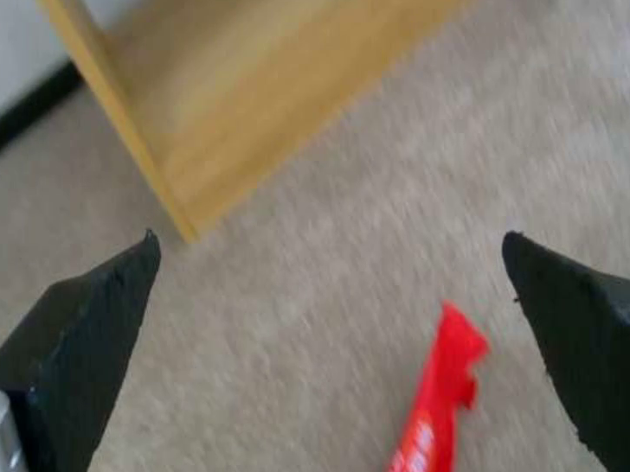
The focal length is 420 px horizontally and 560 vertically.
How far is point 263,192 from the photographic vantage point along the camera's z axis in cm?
56.7

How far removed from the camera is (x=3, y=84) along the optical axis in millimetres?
808

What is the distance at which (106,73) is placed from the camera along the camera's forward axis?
0.49 meters

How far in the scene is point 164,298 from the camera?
0.54 meters

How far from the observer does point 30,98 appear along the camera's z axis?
83.5 cm

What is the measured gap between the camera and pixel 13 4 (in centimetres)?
76.3

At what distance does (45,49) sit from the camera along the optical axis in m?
0.82

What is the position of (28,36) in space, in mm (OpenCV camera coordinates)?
(-556, -290, 796)

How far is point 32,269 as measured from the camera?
661mm

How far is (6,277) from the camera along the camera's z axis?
66.5 centimetres
